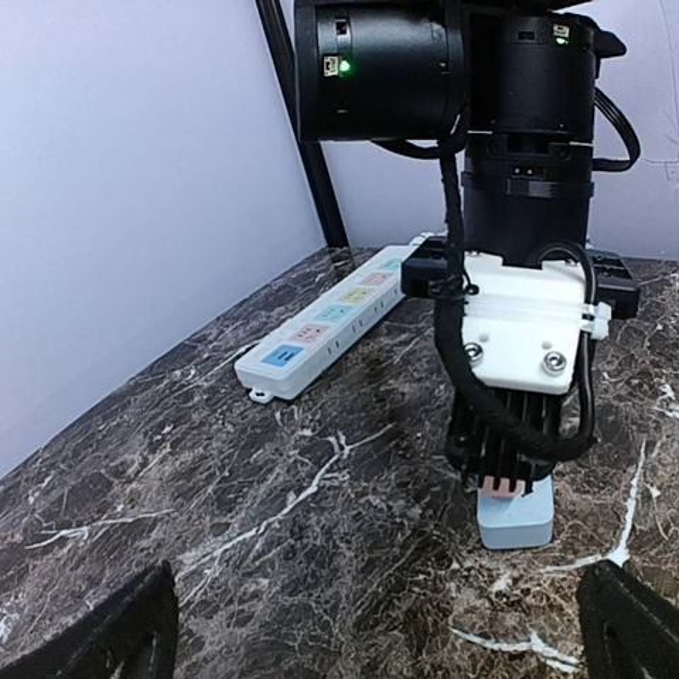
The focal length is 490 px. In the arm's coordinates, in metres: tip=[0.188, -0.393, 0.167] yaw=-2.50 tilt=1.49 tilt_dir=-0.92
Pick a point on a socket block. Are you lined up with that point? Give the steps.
Socket block: at (515, 519)
Spot straight below the gripper: below the image
Offset right in the image ≈ 0.047 m
Offset up in the image ≈ 0.116 m
Image right, in the arm's axes = (cos(yaw), sin(yaw)) = (cos(-2.50), sin(-2.50)) = (-0.801, -0.598)
Image up, in the arm's axes = (-sin(yaw), cos(yaw)) = (0.598, -0.801)
Move = offset right × image right + offset up × image up = 0.047 × (-0.801, -0.598) + 0.116 × (0.598, -0.801) = (0.032, -0.121) m
Goal = tip + move = (0.188, -0.393) + (0.032, -0.121) = (0.220, -0.514) m
Distance to move = √(0.032² + (-0.121)²) = 0.125 m
Lined up (within 0.02 m)? 0.125 ≥ 0.02, so no
